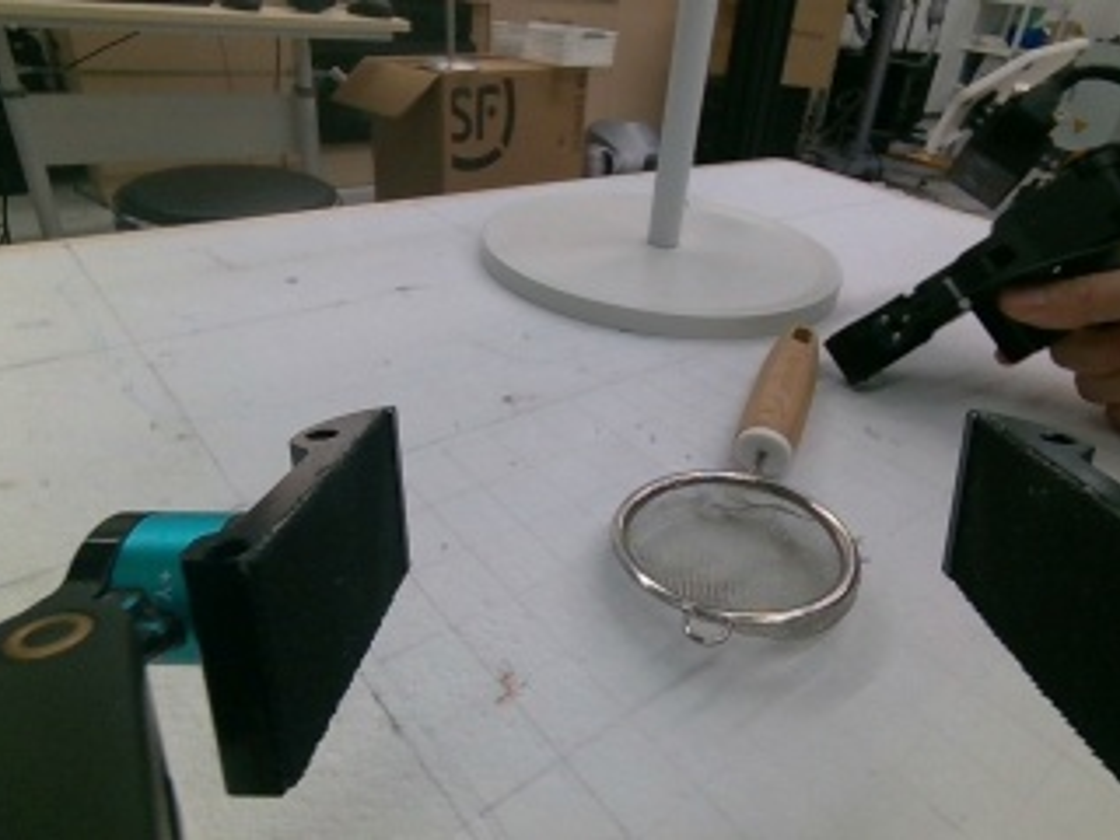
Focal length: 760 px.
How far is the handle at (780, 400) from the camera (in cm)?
28.5
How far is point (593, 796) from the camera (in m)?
0.17
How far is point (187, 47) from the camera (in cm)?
198.5
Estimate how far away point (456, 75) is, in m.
1.71
